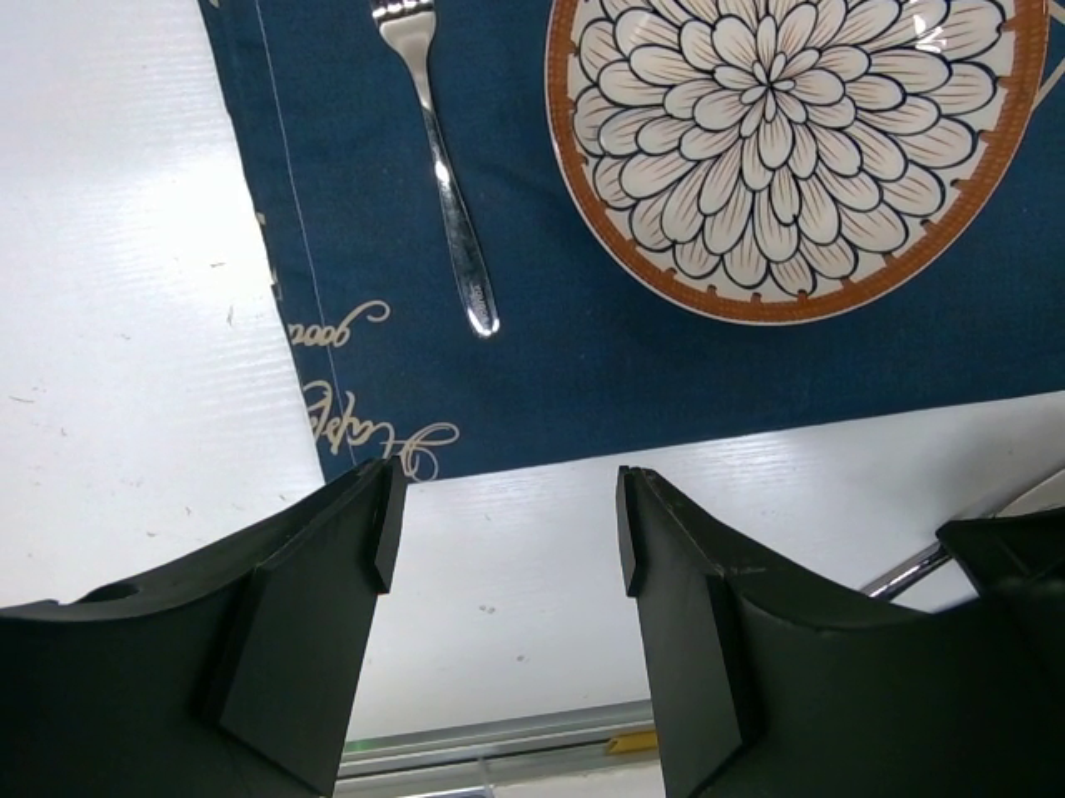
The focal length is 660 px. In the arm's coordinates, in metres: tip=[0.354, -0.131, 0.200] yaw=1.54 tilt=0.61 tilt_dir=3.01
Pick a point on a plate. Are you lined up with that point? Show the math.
Plate: at (774, 158)
Where the gripper would land if lowered straight down: (496, 337)
Offset right in the image: about 0.128 m
Offset up in the image: about 0.085 m
Image right, in the arm's axes = (cos(yaw), sin(yaw)) = (cos(1.54), sin(1.54)) = (0.031, 1.000)
Image up, in the arm's axes = (-sin(yaw), cos(yaw)) = (-1.000, 0.031)
Move = offset right * image right + offset up * image up = 0.128 * (0.031, 1.000) + 0.085 * (-1.000, 0.031) = (-0.081, 0.131) m
New position = tip + move = (0.354, -0.131) + (-0.081, 0.131) = (0.273, 0.000) m
Distance to move = sqrt((-0.081)^2 + 0.131^2) = 0.154 m
Lined up (within 0.02 m)? 0.154 >= 0.02, so no
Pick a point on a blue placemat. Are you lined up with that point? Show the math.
Blue placemat: at (596, 366)
Where the gripper would land if lowered straight down: (496, 337)
Offset right in the image: about 0.050 m
Offset up in the image: about -0.015 m
Image right, in the arm's axes = (cos(yaw), sin(yaw)) = (cos(1.54), sin(1.54)) = (0.031, 1.000)
Image up, in the arm's axes = (-sin(yaw), cos(yaw)) = (-1.000, 0.031)
Move = offset right * image right + offset up * image up = 0.050 * (0.031, 1.000) + (-0.015) * (-1.000, 0.031) = (0.017, 0.050) m
New position = tip + move = (0.354, -0.131) + (0.017, 0.050) = (0.371, -0.081) m
Distance to move = sqrt(0.017^2 + 0.050^2) = 0.053 m
Lined up (within 0.02 m)? 0.053 >= 0.02, so no
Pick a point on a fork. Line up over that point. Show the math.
Fork: at (405, 24)
Where the gripper would land if lowered straight down: (496, 337)
Offset right in the image: about -0.038 m
Offset up in the image: about 0.138 m
Image right, in the arm's axes = (cos(yaw), sin(yaw)) = (cos(1.54), sin(1.54)) = (0.031, 1.000)
Image up, in the arm's axes = (-sin(yaw), cos(yaw)) = (-1.000, 0.031)
Move = offset right * image right + offset up * image up = -0.038 * (0.031, 1.000) + 0.138 * (-1.000, 0.031) = (-0.139, -0.034) m
New position = tip + move = (0.354, -0.131) + (-0.139, -0.034) = (0.215, -0.165) m
Distance to move = sqrt((-0.139)^2 + (-0.034)^2) = 0.143 m
Lined up before moving (within 0.02 m)? 0.143 >= 0.02, so no
